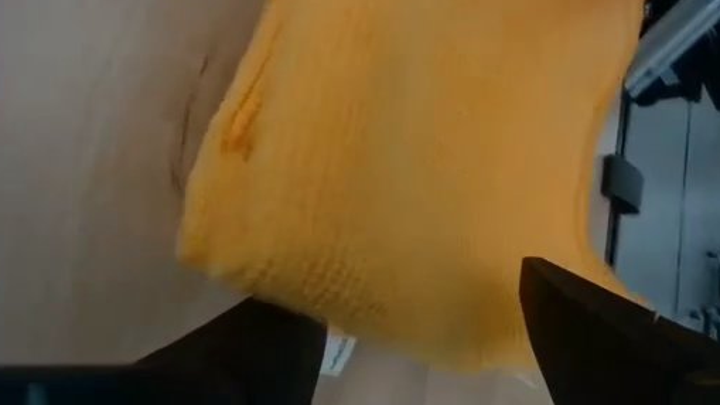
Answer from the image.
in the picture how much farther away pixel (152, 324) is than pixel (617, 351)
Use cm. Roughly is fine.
3
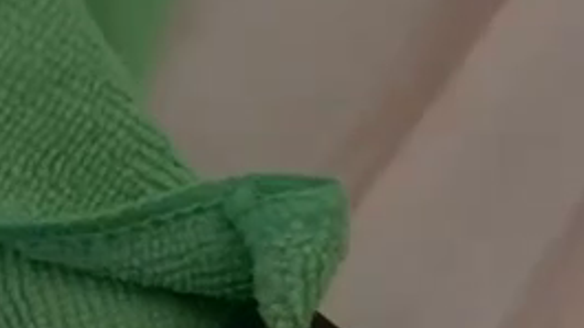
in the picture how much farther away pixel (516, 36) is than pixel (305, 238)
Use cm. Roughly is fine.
9
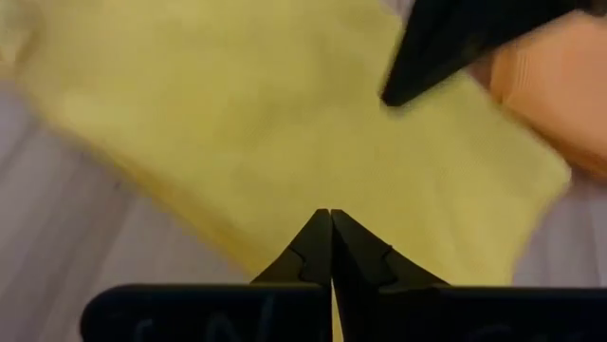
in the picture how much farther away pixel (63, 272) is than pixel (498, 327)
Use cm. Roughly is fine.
8
